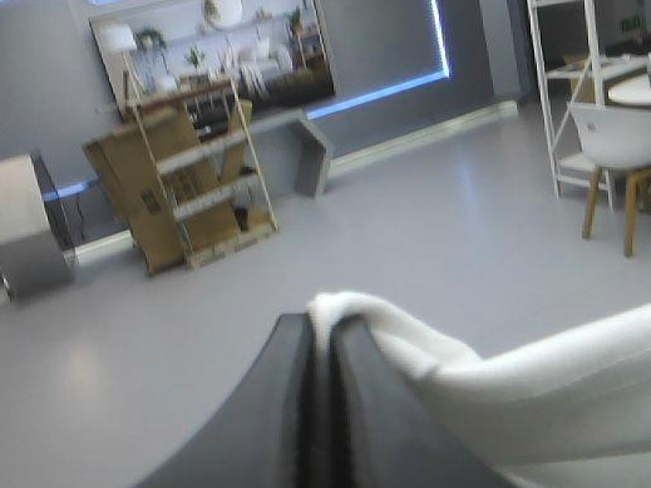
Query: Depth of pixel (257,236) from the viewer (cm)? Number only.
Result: 465
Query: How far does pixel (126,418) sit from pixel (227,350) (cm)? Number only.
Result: 56
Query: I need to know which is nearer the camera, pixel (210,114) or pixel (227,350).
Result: pixel (227,350)
